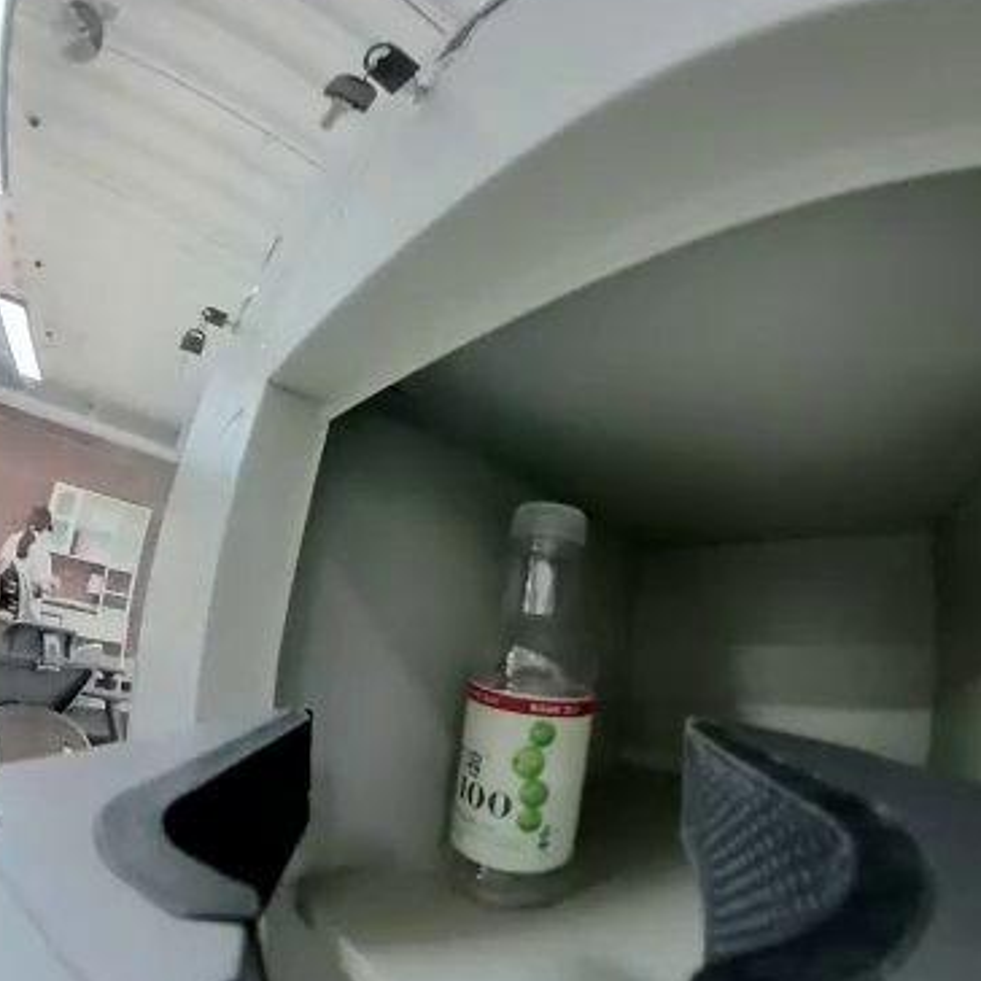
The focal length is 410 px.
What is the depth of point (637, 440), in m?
0.206
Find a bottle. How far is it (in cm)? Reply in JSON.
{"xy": [526, 699], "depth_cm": 17.0}
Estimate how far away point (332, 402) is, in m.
0.133
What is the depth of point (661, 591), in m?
0.412
